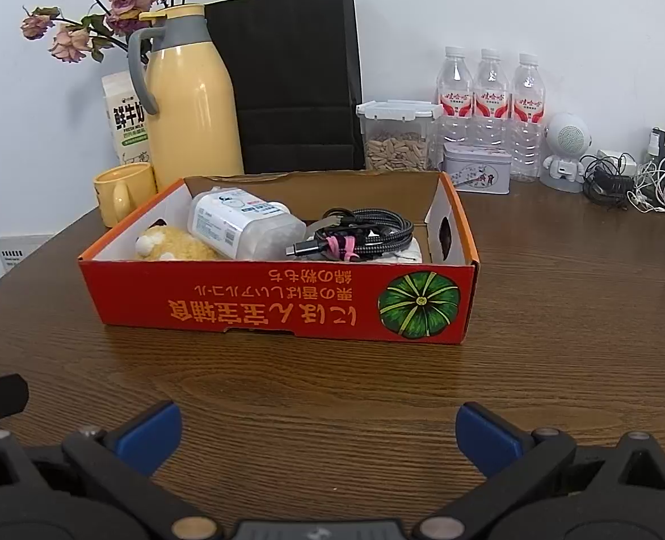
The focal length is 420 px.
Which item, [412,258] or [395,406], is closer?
[395,406]

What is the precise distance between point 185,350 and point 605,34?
0.808 metres

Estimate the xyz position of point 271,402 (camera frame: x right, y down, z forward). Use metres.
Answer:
(-0.041, 0.088, 0.271)

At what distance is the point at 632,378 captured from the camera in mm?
261

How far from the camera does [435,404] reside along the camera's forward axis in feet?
0.863

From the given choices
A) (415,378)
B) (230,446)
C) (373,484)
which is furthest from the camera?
(415,378)

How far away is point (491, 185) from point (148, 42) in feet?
2.055

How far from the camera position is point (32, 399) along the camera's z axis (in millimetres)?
271

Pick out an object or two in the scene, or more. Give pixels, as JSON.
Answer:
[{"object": "cable", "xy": [365, 234]}]

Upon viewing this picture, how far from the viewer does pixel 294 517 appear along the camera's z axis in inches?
7.70

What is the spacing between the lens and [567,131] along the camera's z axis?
601mm

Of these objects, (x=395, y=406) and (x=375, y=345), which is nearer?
(x=395, y=406)

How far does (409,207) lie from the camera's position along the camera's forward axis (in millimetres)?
496

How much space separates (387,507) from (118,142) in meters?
0.690

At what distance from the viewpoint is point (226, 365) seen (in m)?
0.306

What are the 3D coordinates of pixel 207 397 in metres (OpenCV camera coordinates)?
(-0.087, 0.088, 0.277)

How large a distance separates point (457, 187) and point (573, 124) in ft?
0.809

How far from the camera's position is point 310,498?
206mm
